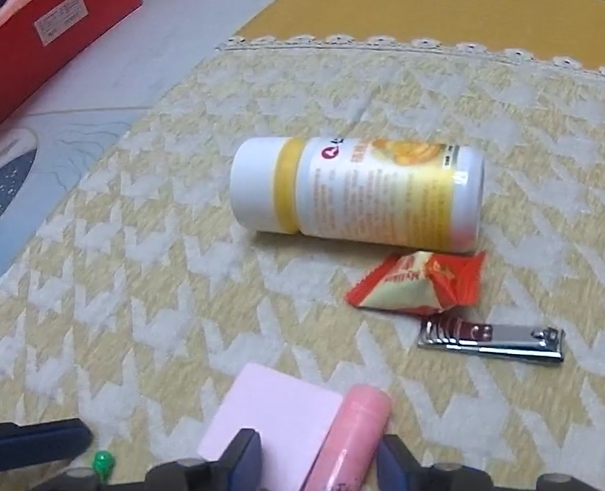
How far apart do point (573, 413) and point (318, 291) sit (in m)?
0.117

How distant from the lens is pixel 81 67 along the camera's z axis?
20.32 inches

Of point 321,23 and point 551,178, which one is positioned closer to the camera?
point 551,178

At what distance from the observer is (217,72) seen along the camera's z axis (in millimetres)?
391

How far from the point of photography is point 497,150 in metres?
0.258

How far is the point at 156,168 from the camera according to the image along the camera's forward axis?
31.3cm

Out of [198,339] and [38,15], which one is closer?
[198,339]

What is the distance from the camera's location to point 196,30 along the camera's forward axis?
0.486m

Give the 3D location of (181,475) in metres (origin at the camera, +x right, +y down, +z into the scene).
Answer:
(-0.024, 0.045, 0.090)

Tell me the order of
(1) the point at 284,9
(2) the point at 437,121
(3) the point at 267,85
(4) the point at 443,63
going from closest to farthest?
(2) the point at 437,121
(4) the point at 443,63
(3) the point at 267,85
(1) the point at 284,9

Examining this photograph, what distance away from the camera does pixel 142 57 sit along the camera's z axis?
47.4cm

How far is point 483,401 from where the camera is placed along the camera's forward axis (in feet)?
0.548

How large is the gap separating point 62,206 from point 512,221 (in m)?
0.275

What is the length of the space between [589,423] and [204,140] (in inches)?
10.73

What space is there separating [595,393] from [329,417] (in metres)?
0.100

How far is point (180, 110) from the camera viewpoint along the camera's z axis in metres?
0.359

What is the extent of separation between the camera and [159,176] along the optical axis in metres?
0.306

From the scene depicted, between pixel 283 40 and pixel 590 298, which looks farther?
pixel 283 40

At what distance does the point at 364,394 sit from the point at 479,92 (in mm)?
222

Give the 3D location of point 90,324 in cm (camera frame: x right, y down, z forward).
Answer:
(-10.7, 3.7, 23.5)

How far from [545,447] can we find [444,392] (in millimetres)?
43

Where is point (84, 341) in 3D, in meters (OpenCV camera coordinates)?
(-0.108, 0.044, 0.228)

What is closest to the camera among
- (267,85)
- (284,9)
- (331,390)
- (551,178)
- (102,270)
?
(331,390)
